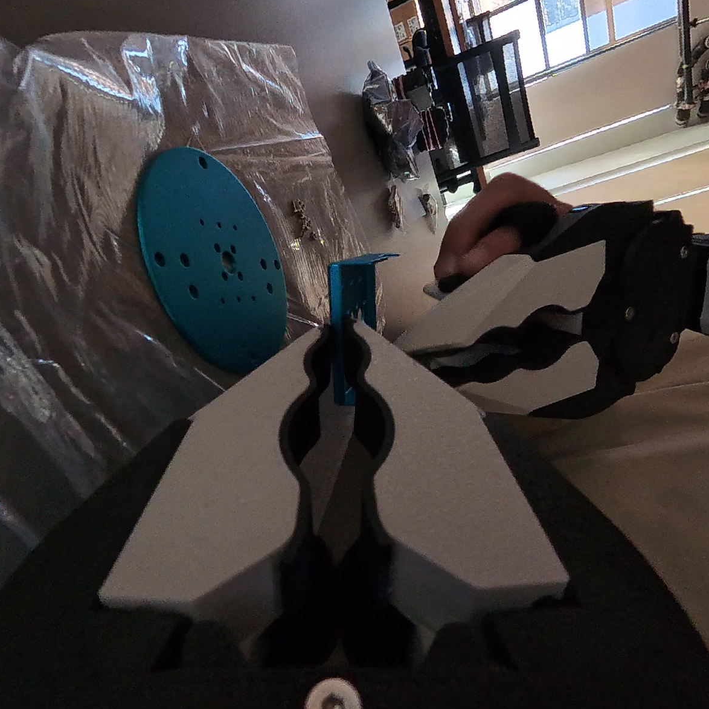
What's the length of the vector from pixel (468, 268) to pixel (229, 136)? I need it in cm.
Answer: approx. 11.7 cm
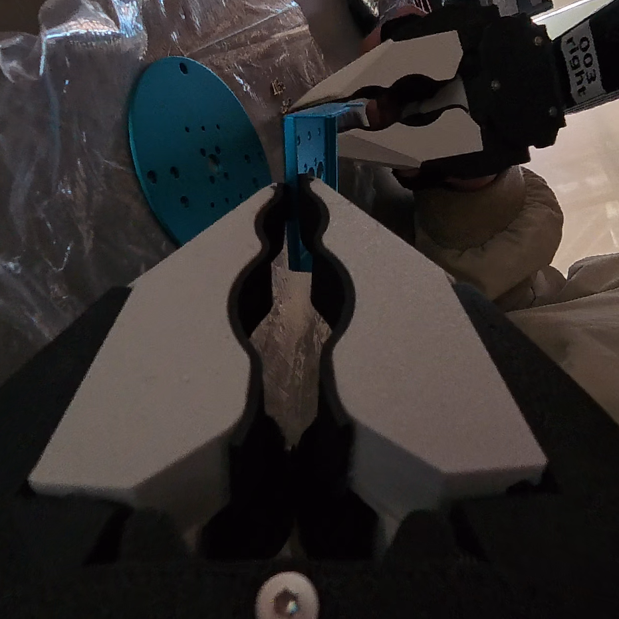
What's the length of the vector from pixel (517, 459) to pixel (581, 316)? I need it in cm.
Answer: approx. 29.5 cm
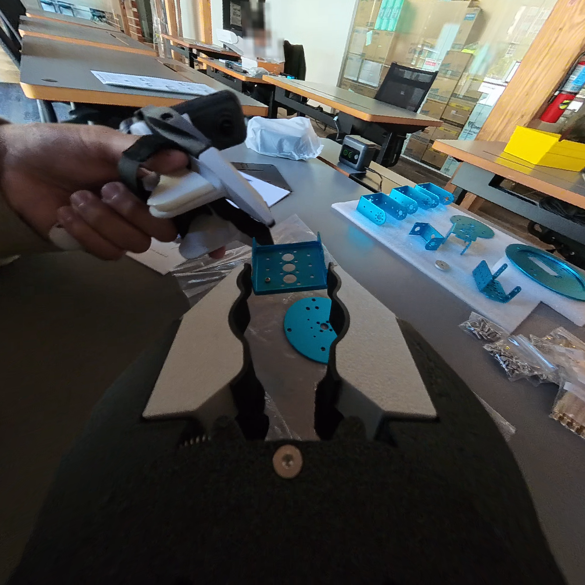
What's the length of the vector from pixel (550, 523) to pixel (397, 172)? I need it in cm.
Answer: approx. 393.1 cm
